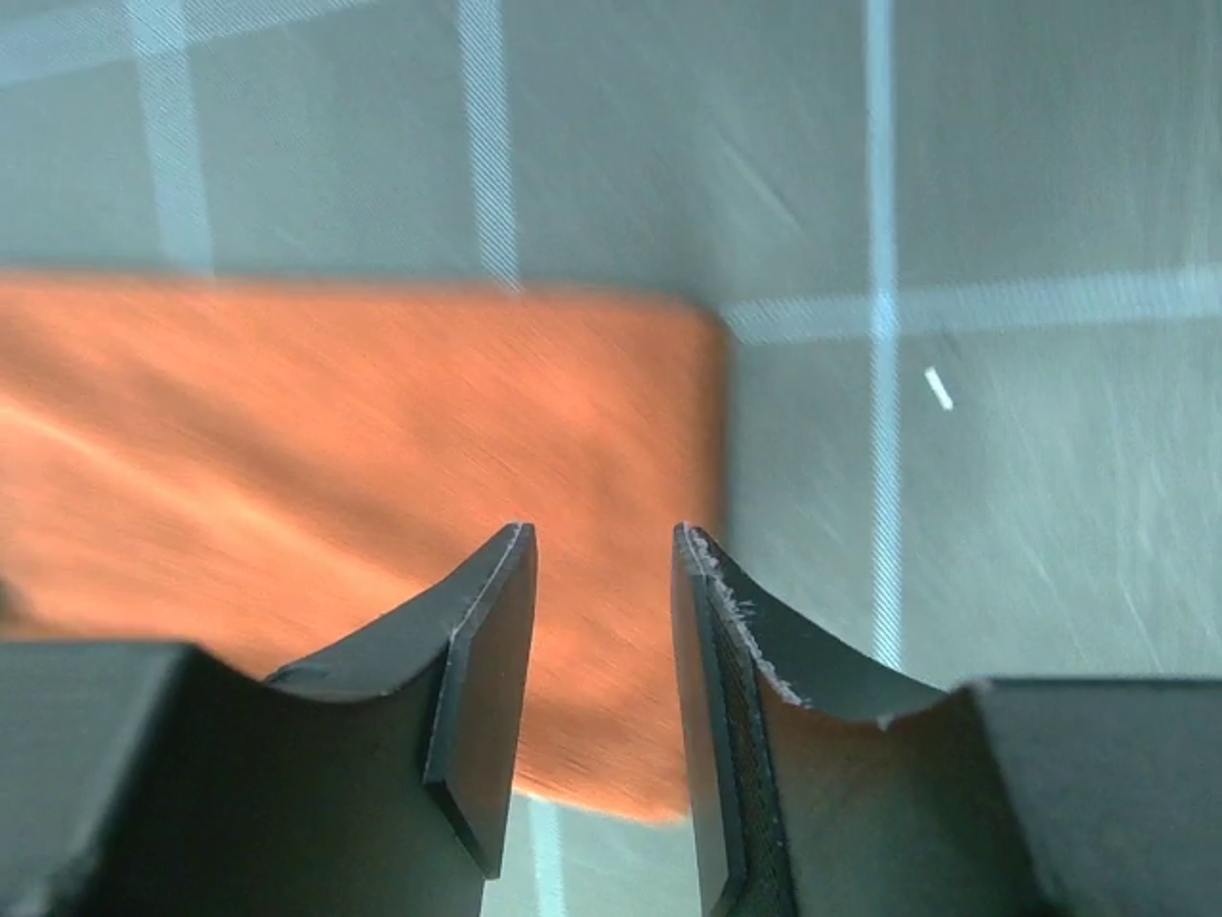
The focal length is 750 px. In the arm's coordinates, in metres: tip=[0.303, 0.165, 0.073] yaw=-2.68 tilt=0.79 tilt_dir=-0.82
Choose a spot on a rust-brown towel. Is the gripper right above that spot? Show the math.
Rust-brown towel: at (243, 467)
Going straight down, the gripper lands at: (655, 504)
Offset right in the picture ≈ -0.127 m
Offset up in the picture ≈ 0.005 m
Picture right, in the arm's axes = (cos(yaw), sin(yaw)) = (cos(-2.68), sin(-2.68)) = (-0.895, -0.445)
Picture up, in the arm's axes = (-sin(yaw), cos(yaw)) = (0.445, -0.895)
Move = offset right · picture right + offset up · picture up = -0.127 · (-0.895, -0.445) + 0.005 · (0.445, -0.895) = (0.116, 0.052) m
Goal = tip + move = (0.303, 0.165) + (0.116, 0.052) = (0.419, 0.217) m
Distance to move = √(0.116² + 0.052²) = 0.127 m
Lined up (within 0.02 m)? 0.127 ≥ 0.02, so no
